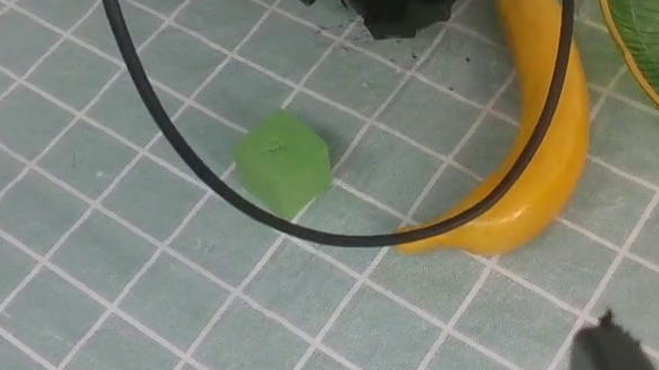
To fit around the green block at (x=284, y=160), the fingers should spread 47 mm.
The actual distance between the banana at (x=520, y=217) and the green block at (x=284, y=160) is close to 116 mm.
